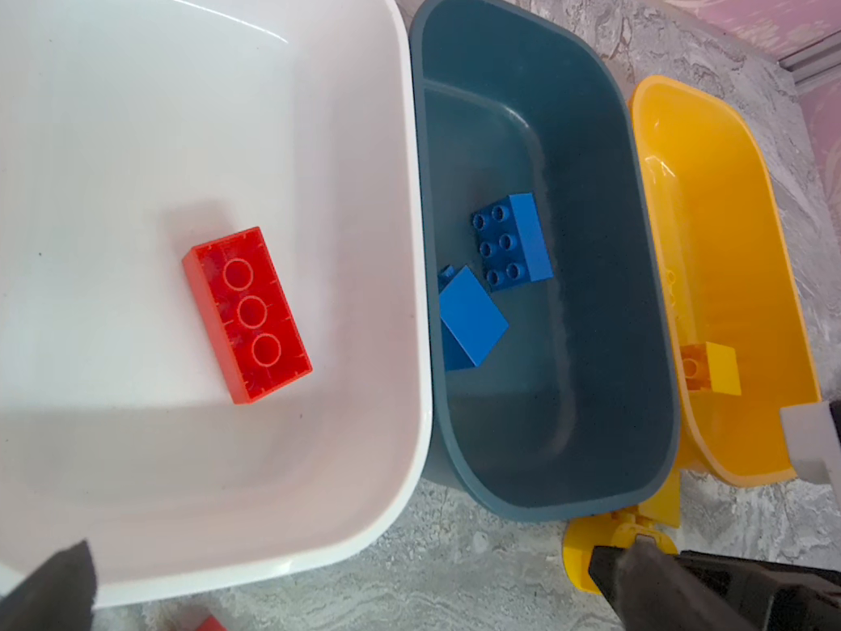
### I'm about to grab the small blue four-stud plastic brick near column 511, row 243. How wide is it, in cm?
~3.7 cm

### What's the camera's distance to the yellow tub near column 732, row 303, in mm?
~418 mm

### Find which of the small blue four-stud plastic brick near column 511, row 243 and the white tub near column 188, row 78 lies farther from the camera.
the small blue four-stud plastic brick

